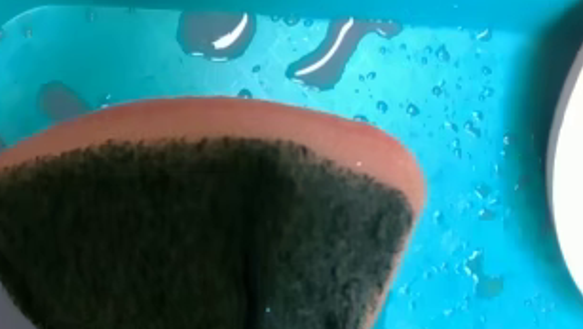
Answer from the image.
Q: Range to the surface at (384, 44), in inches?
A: 9.6
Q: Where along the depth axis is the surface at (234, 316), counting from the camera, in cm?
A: 7.2
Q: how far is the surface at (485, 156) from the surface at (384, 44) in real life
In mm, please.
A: 61
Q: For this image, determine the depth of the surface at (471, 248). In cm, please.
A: 26.3
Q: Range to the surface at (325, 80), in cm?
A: 24.1
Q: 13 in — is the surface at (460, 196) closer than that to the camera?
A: yes
